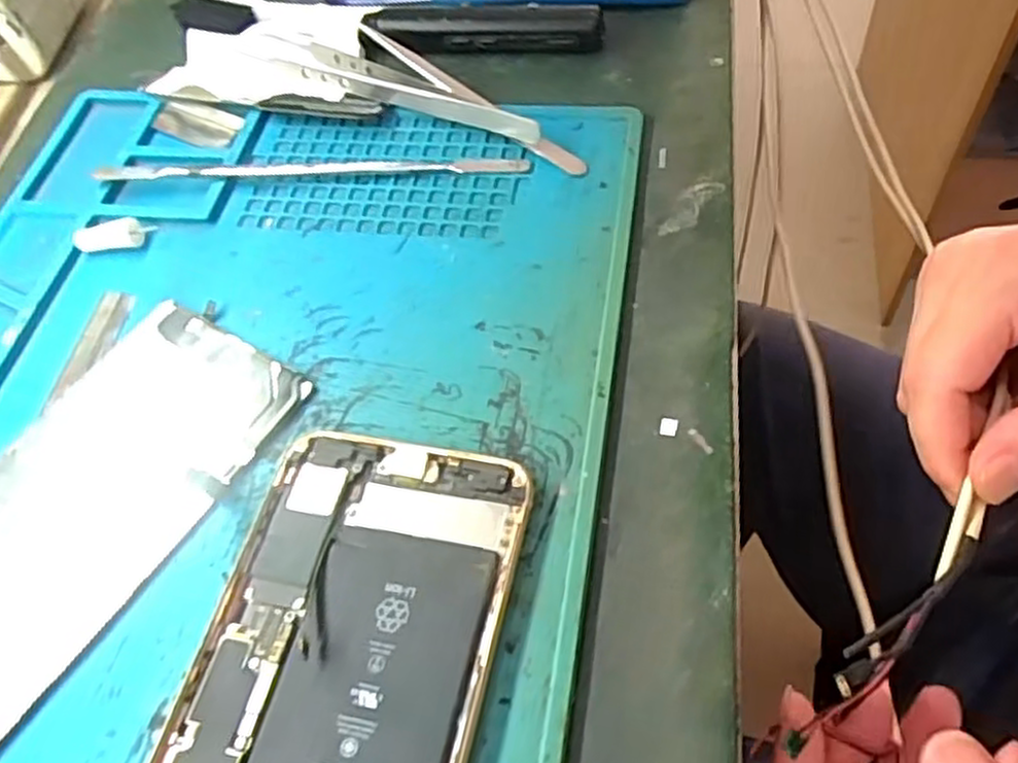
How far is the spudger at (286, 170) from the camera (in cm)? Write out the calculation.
Endpoints: (96, 173), (532, 167)
Actual size ≈ 17.0 cm
Apparent size = √((532 - 96)² + (173 - 167)²) = 436 px
Focal length ≈ 770 px
Depth = focal length · actual size / apparent size = 770 · 17.0 / 436 = 30.0 cm
